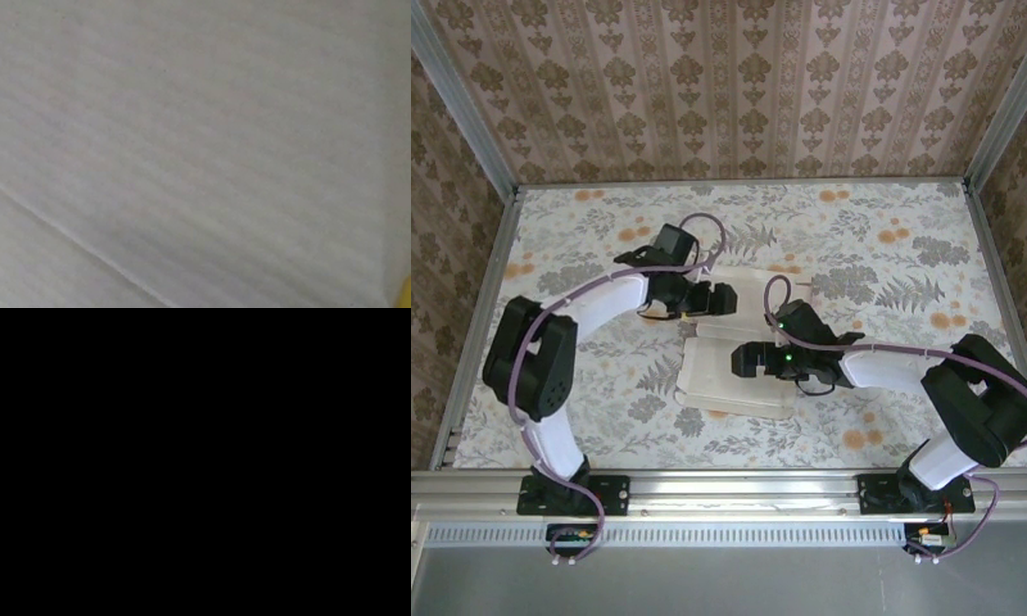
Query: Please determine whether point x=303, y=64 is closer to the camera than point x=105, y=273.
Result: Yes
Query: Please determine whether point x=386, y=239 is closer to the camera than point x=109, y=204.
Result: Yes
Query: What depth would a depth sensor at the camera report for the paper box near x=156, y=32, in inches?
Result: 4.5in
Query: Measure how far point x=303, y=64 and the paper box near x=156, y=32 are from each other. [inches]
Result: 1.2in
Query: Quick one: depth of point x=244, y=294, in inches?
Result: 4.6in
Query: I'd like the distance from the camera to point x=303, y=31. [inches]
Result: 4.0in
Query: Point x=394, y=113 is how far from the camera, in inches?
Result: 3.9in
